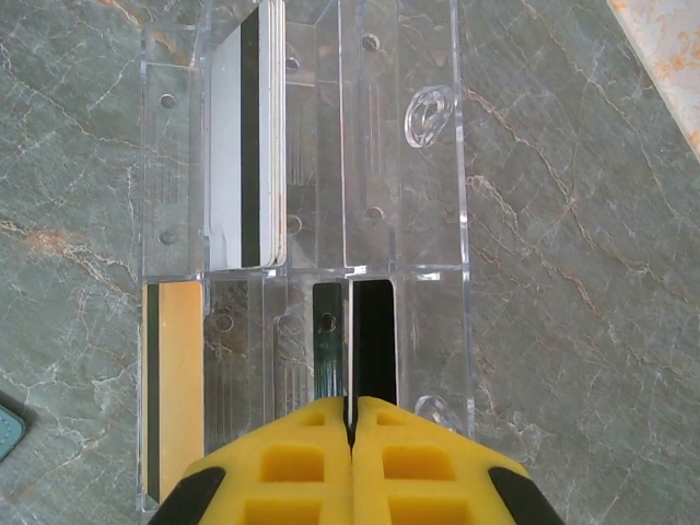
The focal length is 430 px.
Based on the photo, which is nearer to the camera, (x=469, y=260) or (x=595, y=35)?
(x=469, y=260)

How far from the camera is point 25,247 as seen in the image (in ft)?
0.570

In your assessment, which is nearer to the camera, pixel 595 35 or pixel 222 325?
pixel 222 325

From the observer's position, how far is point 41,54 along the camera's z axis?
0.180 meters

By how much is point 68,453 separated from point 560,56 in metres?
0.329

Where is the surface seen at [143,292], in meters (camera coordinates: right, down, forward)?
(-0.091, 0.014, 0.183)

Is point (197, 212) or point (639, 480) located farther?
point (639, 480)

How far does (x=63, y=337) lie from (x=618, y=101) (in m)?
0.332

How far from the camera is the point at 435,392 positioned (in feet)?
0.722

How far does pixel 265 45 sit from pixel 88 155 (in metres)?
0.101

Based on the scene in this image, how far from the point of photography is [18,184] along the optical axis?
174mm

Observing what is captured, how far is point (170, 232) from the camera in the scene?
190mm

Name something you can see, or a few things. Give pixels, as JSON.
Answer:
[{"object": "clear plastic tray", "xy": [404, 164]}, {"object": "thin dark-faced card", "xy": [358, 350]}]

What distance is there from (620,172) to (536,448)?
0.176 meters

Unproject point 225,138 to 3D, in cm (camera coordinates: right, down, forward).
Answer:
(-4.7, -4.4, 15.5)

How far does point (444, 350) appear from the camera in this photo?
0.222 m

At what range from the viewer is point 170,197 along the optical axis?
0.626 ft

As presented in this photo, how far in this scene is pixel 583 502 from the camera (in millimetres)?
242
